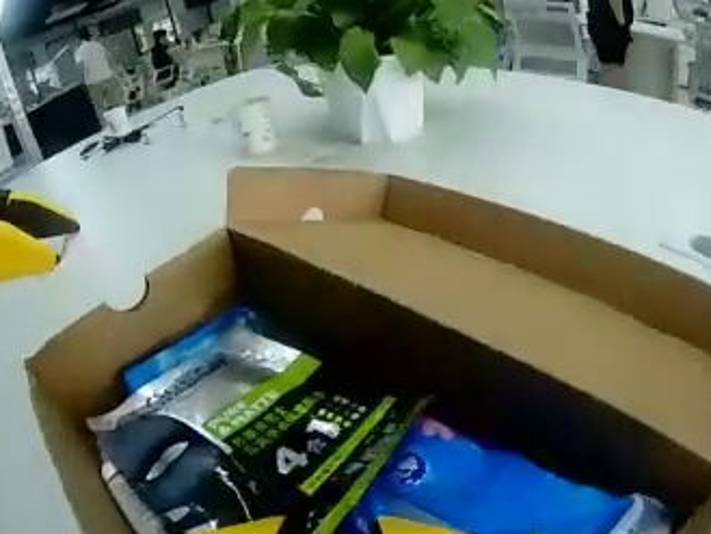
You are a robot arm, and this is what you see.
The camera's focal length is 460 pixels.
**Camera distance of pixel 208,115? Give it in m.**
1.068

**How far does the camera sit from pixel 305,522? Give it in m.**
0.150

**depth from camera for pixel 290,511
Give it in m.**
0.155

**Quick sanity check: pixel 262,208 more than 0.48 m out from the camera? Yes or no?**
no

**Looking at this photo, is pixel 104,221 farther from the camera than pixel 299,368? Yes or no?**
yes

